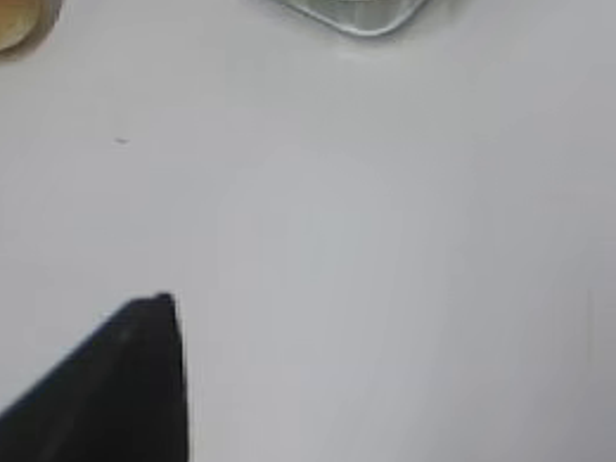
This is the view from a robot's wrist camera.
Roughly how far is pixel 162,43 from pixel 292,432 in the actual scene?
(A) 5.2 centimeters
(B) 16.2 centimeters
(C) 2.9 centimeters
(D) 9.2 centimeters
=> B
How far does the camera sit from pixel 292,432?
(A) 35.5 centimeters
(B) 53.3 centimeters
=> A
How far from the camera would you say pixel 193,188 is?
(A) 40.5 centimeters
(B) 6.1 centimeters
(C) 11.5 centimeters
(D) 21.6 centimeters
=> A
